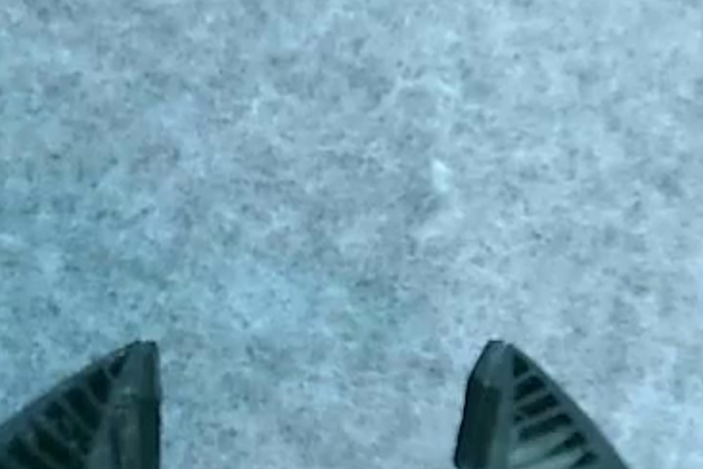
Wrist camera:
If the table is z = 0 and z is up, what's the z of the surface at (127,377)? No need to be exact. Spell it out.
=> two centimetres
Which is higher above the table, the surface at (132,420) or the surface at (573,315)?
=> the surface at (132,420)
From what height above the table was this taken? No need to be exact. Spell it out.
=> thirteen centimetres
